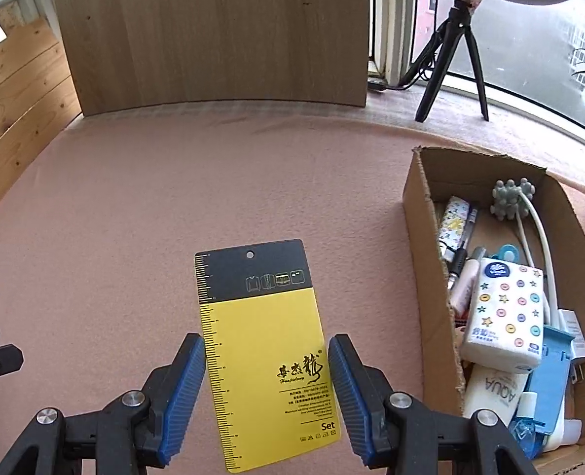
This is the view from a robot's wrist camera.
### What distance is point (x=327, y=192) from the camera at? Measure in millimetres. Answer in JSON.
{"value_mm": 296}

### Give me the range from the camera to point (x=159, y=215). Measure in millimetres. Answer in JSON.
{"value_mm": 290}

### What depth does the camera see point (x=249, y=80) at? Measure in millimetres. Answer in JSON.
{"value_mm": 408}

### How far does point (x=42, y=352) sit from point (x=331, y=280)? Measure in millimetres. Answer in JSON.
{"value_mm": 278}

